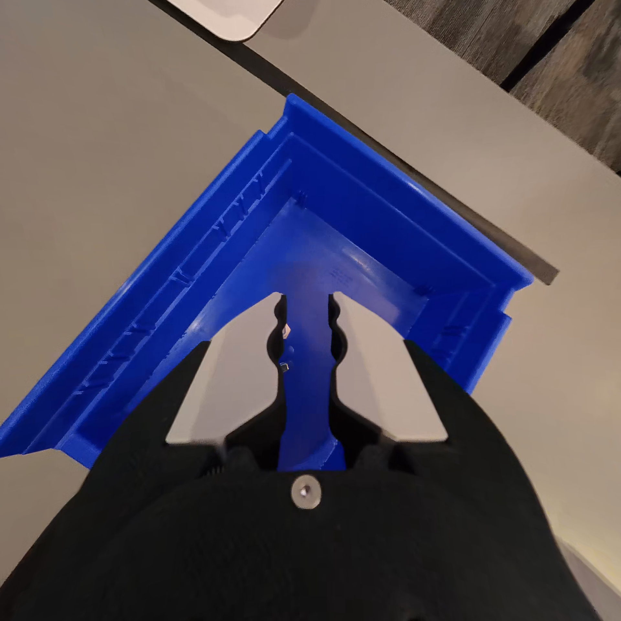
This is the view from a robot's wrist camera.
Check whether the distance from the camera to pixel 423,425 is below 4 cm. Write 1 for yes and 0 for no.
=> 0
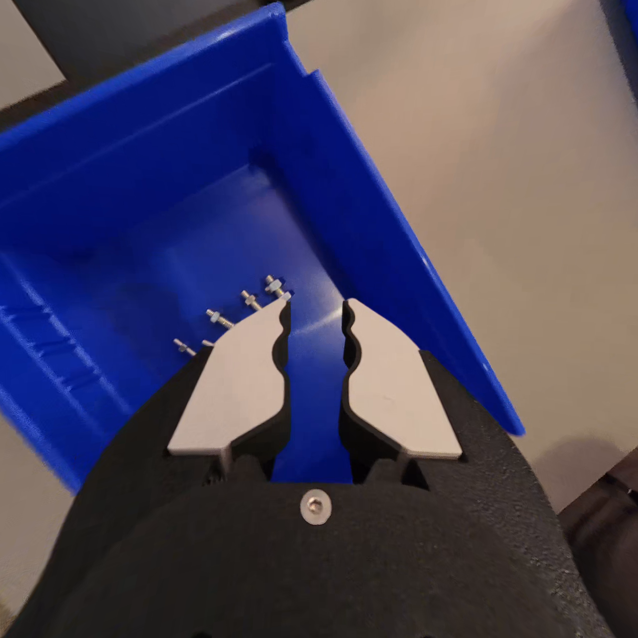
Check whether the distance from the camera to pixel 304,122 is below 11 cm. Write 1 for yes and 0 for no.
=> 0
